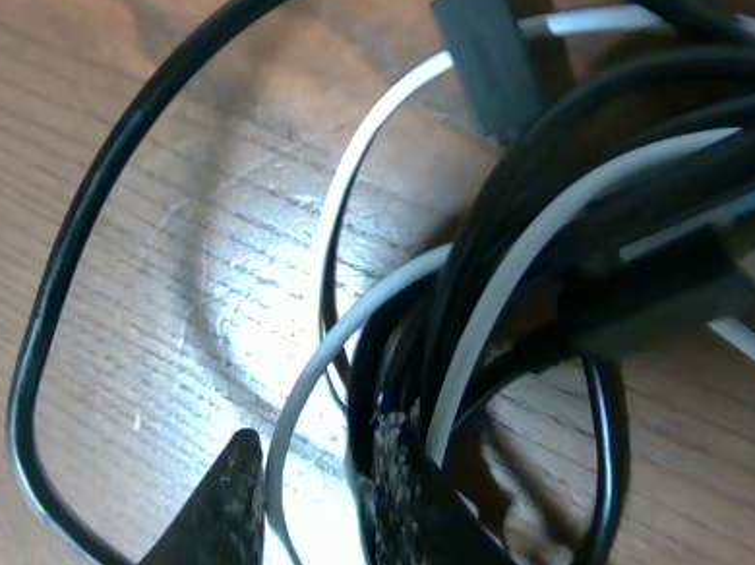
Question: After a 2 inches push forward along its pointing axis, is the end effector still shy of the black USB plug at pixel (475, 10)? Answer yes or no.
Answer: No.

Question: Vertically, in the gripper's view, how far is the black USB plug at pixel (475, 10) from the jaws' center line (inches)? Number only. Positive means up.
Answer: +2.6

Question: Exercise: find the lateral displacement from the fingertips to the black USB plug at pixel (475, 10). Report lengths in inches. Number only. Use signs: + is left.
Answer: -1.0

